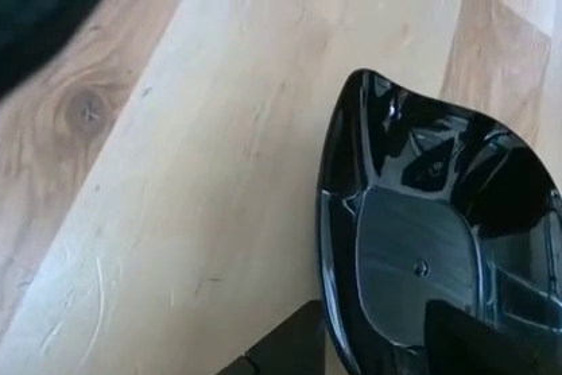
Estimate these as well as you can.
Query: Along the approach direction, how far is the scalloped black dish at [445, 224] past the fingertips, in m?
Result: 0.031
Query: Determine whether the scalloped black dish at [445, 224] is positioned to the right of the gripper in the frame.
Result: Yep.
